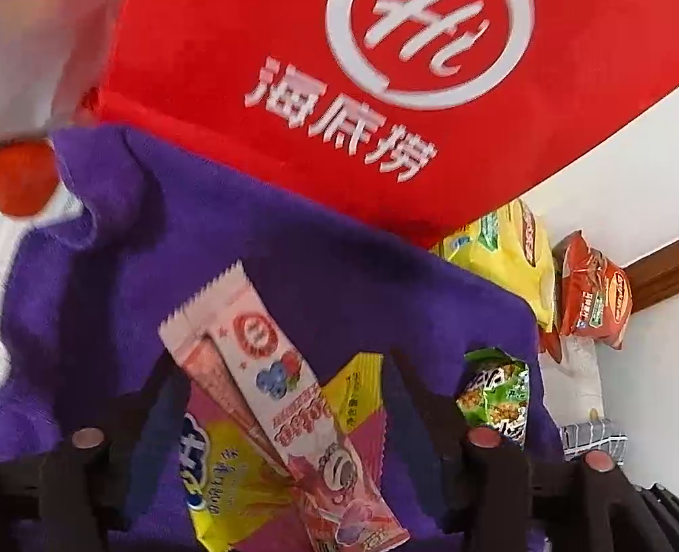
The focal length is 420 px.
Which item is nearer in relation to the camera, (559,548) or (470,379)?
(559,548)

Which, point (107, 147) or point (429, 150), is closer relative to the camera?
point (107, 147)

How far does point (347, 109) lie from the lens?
177 millimetres

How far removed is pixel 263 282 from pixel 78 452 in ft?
0.537

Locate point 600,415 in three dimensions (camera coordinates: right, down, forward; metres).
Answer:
(0.338, 0.180, 0.436)

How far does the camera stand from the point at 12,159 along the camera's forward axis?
0.165 m

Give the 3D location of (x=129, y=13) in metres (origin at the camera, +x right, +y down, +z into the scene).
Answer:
(-0.080, -0.103, 0.125)

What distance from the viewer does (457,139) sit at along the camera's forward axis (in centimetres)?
19.0

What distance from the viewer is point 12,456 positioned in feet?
0.322

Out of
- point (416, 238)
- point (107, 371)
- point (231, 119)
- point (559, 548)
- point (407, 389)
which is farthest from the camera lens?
point (416, 238)

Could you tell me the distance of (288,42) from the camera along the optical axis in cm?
14.6

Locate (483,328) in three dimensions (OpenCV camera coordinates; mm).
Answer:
(113, 42, 312)

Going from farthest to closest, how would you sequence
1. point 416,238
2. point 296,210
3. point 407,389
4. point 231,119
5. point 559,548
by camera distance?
point 416,238
point 296,210
point 231,119
point 407,389
point 559,548

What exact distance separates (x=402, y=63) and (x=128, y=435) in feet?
0.528

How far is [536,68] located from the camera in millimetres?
150

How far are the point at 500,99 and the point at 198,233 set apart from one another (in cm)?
16.6

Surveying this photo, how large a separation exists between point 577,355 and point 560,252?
5.14 inches

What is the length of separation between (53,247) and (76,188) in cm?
2.8

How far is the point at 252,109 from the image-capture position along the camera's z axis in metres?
0.176

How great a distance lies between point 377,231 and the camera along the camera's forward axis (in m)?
0.249

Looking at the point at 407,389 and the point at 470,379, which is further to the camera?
the point at 470,379

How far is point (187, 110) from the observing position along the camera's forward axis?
0.174m

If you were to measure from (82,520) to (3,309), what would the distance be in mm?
105
